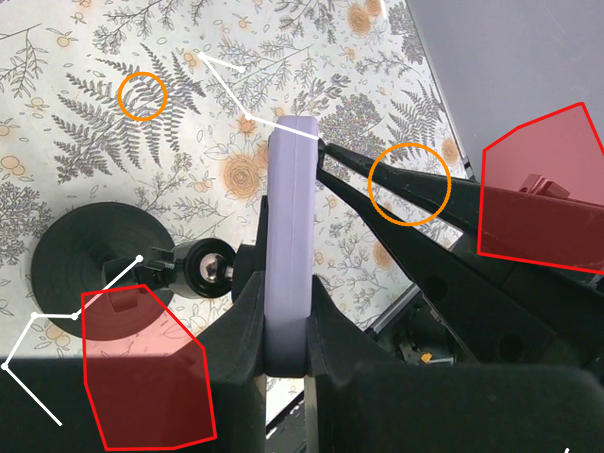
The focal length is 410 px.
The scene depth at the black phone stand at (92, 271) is 12 inches.
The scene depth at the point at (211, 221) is 15 inches.
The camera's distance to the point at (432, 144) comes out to 24 inches.
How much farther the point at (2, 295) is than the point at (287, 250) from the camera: 7 inches.
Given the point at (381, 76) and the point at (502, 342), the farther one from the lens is the point at (381, 76).
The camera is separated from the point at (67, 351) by 12 inches.
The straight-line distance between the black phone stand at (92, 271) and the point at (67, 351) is 3 inches.
